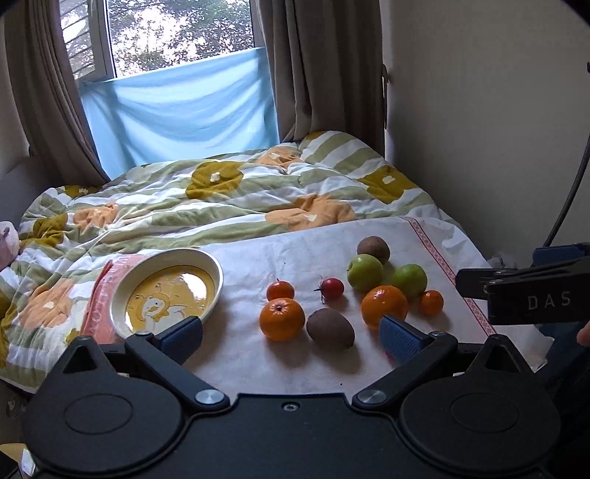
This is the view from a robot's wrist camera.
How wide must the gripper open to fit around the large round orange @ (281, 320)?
0.057 m
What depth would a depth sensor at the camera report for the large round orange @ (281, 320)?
0.330 m
